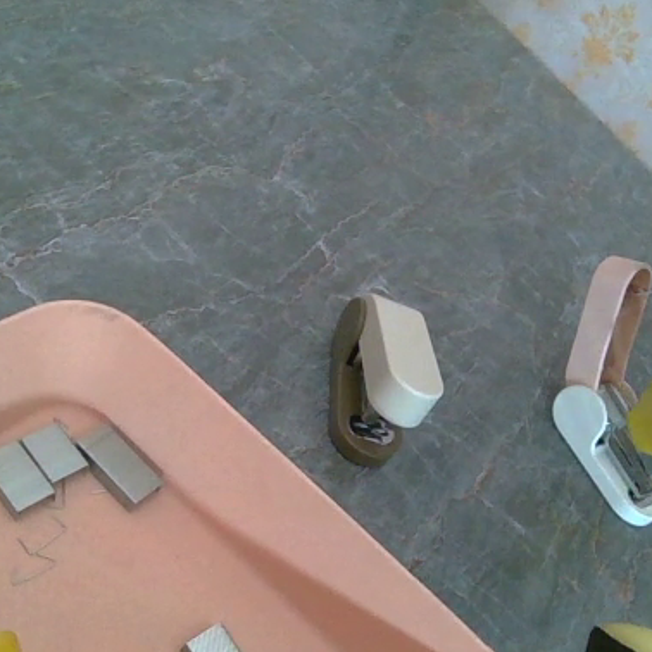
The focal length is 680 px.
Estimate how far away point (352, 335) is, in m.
0.261
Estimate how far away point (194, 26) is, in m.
0.379
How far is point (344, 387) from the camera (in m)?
0.257
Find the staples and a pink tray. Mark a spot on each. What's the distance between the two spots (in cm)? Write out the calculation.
Staples: pixel (69, 463), depth ≈ 19.9 cm
Pink tray: pixel (319, 566), depth ≈ 19.3 cm
Difference in the image plane ≈ 7.9 cm
Depth difference = 19.9 - 19.3 = 0.6 cm
Straight-line distance = √(difference in the image plane² + depth difference²) = √(7.9² + 0.6²) = 7.9 cm
